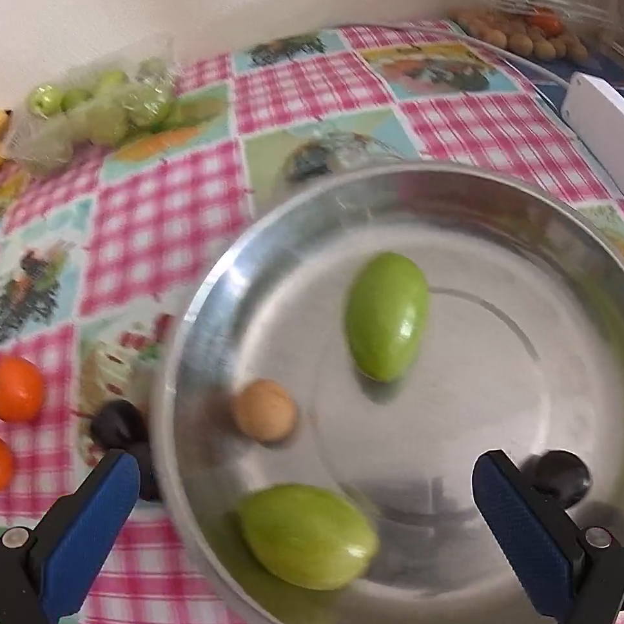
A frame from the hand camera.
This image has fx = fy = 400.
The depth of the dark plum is 12.6 cm.
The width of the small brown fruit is 2.6 cm.
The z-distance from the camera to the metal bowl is 18.3 cm.
